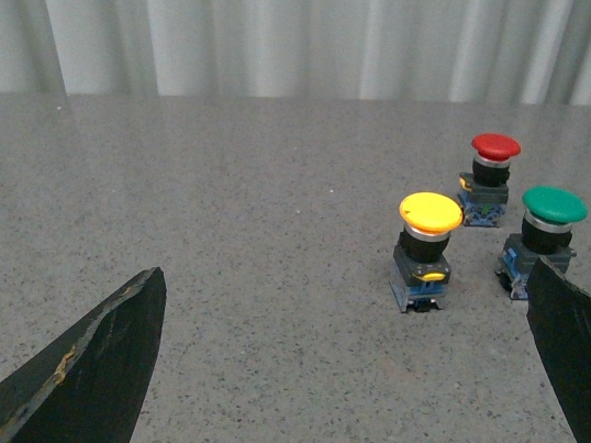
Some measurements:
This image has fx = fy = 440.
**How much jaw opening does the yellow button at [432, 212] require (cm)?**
approximately 3.9 cm

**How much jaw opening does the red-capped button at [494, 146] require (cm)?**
approximately 3.6 cm

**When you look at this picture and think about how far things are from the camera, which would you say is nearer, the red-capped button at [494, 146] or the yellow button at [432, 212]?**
the yellow button

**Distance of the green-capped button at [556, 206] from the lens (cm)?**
approximately 27.7 cm

